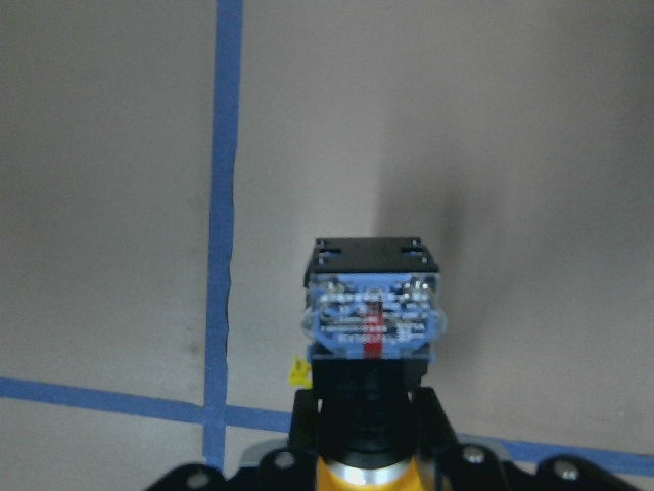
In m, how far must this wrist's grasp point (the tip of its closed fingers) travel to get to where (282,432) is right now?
0.062

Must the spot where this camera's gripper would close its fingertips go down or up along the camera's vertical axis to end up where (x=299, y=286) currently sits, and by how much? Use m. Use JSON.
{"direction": "up", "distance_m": 0.041}

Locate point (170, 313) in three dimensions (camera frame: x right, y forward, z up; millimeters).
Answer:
(-67, 203, -28)

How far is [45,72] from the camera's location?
189 millimetres

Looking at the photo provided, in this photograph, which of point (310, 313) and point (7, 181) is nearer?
point (310, 313)

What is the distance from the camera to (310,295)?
0.128 meters

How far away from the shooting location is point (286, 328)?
0.653ft

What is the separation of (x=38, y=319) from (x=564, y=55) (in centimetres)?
23.9

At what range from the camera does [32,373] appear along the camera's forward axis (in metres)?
0.214

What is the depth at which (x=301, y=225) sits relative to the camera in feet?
0.625

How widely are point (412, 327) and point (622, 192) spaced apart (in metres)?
0.110

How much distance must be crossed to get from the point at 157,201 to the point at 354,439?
0.122m

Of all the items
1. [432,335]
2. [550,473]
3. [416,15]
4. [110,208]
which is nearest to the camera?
[550,473]

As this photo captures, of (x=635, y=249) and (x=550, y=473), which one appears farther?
(x=635, y=249)

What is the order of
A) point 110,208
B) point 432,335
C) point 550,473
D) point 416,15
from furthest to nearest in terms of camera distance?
point 110,208
point 416,15
point 432,335
point 550,473

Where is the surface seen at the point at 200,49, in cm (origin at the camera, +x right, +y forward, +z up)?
(-4.9, 18.2, 7.6)

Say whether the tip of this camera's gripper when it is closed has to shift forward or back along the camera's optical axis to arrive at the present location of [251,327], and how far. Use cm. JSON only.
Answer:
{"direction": "forward", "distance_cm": 4.0}

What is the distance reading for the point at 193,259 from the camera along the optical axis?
0.197 metres

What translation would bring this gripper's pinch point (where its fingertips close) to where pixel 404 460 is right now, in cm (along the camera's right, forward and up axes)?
(0.9, -2.5, -0.3)

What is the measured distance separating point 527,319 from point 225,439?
13.9 cm

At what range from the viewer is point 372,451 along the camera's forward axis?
134mm

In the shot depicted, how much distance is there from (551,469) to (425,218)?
0.102m

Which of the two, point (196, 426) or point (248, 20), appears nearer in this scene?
point (248, 20)

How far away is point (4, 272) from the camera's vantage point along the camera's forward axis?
0.207 m

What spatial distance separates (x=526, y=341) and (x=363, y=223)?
81mm

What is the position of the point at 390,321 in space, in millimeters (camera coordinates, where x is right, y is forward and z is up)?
(17, 126, -20)

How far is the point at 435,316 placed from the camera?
0.415ft
